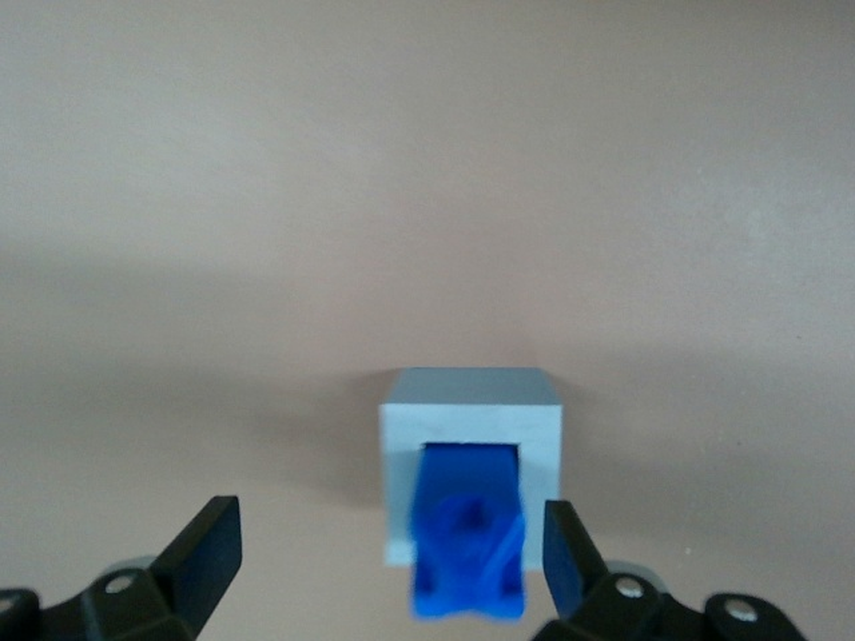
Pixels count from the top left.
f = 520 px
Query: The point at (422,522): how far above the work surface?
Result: 5.3 inches
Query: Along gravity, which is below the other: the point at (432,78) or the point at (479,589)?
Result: the point at (432,78)
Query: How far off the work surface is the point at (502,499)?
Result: 4.9 inches
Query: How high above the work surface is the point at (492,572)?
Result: 5.6 inches
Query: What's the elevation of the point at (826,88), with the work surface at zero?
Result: 0.0 inches
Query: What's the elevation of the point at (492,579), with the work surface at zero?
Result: 5.6 inches
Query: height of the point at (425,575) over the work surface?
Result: 5.6 inches
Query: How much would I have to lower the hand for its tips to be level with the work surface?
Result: 7.3 inches
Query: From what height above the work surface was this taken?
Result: 13.0 inches
